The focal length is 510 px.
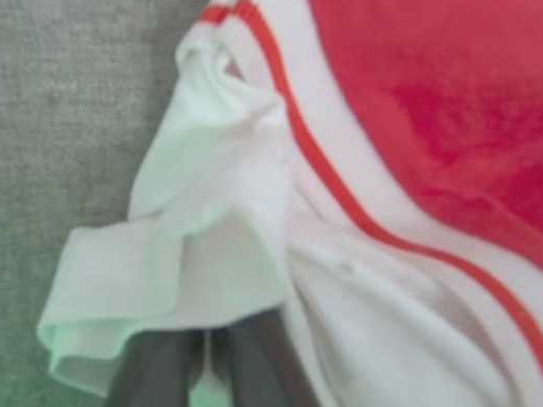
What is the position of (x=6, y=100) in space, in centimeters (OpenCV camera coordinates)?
(-4.5, -1.8, 8.2)

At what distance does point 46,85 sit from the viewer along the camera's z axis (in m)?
0.085

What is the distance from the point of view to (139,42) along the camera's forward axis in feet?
0.300

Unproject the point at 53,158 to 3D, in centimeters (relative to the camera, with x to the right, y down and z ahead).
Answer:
(-3.8, -0.8, 8.5)

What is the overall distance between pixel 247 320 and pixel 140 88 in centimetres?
4.7

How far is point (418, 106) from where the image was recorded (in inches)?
4.35

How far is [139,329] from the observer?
0.240ft

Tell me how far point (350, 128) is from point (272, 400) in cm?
5.8

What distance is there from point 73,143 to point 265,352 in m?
0.049

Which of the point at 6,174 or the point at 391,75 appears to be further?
the point at 391,75

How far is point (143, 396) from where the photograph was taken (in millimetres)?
64

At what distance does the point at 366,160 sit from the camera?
105mm

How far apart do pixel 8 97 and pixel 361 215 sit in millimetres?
69

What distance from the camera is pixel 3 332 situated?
0.266ft

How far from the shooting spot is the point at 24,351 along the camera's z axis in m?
0.083
